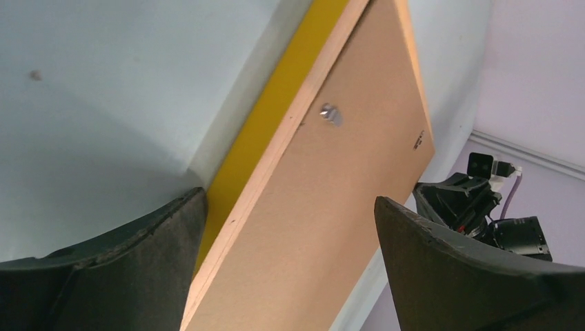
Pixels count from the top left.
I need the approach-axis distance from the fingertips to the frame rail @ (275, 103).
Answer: 1.4 inches along the approach axis.
